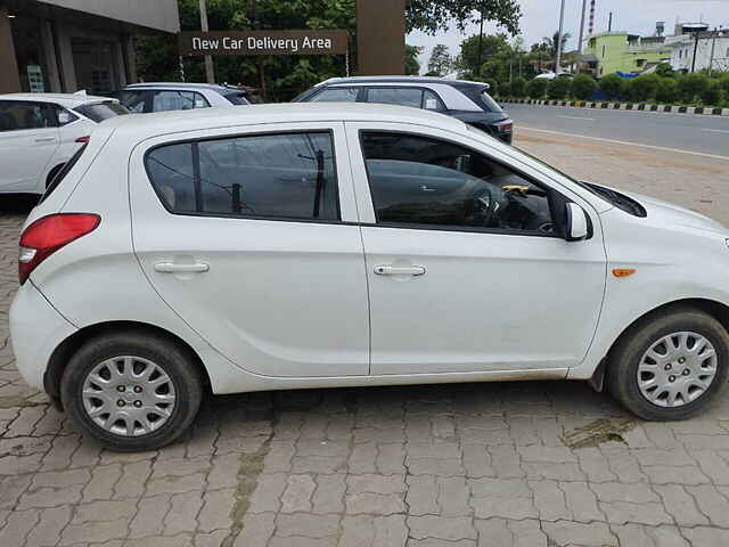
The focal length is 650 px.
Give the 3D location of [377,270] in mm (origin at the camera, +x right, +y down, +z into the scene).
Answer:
(60, -13, 2998)

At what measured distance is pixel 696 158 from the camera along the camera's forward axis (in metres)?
13.0

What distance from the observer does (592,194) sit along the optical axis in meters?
3.22

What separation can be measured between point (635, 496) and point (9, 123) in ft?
26.3

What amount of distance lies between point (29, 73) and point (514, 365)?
14.1m

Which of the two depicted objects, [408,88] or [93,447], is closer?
[93,447]

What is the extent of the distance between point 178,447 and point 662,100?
33124mm

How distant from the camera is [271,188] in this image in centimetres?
308

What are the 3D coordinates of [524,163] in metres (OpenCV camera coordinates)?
(0.78, -0.53, 3.17)

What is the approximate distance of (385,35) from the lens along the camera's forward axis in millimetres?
17891

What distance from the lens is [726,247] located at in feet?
10.7

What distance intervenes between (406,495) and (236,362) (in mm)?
995

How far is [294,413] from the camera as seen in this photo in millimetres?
3549

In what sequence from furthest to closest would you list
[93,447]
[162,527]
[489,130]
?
[489,130] → [93,447] → [162,527]

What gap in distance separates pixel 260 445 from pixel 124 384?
72 centimetres

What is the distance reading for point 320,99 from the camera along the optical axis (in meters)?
10.3

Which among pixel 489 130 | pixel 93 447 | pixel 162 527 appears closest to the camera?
pixel 162 527

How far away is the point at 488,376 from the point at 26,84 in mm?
13685

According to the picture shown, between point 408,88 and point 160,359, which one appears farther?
point 408,88

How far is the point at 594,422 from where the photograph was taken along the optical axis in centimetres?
341

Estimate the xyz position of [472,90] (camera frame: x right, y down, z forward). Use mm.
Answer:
(1706, -2897, 10328)

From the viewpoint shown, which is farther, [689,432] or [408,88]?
[408,88]

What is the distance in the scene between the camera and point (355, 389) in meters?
3.79
